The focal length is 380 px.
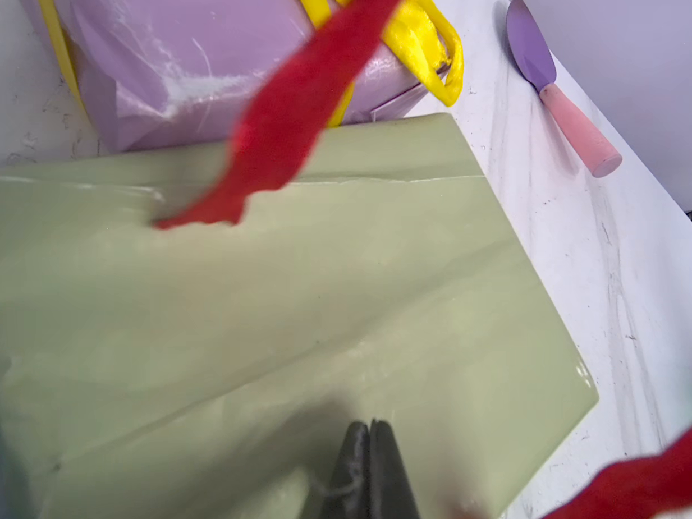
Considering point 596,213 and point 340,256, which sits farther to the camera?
point 596,213

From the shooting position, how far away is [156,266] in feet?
0.31

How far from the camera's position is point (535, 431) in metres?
0.13

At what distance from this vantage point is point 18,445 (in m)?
0.08

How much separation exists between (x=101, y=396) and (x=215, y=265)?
34mm

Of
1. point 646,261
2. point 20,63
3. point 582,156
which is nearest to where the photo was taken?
point 20,63

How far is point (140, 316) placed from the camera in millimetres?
90

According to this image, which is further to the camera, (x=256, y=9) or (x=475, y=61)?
(x=475, y=61)

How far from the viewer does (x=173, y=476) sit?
0.09 meters

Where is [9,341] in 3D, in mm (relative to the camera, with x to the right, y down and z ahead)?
(-65, 14, 80)

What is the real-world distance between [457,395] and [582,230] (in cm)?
25.9

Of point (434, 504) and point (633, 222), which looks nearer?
point (434, 504)

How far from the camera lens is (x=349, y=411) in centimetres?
10.4

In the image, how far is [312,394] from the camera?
10.1 cm

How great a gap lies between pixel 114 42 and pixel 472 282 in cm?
12.9

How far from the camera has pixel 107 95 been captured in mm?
98

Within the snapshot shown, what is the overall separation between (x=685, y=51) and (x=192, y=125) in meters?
0.54

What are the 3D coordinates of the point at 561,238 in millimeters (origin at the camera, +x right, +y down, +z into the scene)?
(172, -16, 289)

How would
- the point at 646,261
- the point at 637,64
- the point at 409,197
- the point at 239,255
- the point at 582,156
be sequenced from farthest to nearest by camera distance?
the point at 637,64 > the point at 646,261 > the point at 582,156 > the point at 409,197 > the point at 239,255

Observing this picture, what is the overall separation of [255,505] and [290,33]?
0.12 metres

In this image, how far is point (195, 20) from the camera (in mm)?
107

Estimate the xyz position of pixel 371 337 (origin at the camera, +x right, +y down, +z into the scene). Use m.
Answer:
(0.008, 0.021, 0.113)

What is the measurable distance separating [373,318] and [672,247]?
1.394 ft
